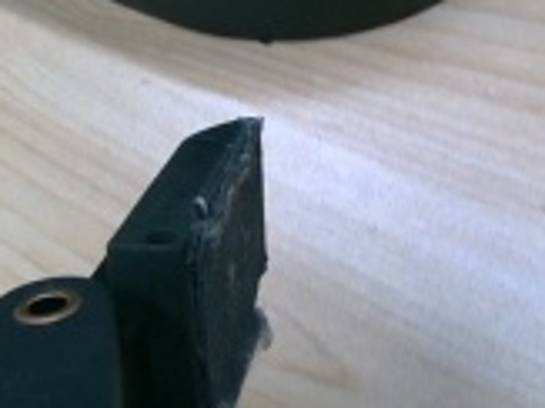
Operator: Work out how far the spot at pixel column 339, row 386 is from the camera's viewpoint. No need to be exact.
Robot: I'd estimate 152 mm.
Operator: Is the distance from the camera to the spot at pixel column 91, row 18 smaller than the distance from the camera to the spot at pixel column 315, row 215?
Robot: No.
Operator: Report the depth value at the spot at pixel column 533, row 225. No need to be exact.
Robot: I'd estimate 162 mm.
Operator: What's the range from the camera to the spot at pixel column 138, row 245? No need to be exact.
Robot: The camera is 76 mm from the spot at pixel column 138, row 245.
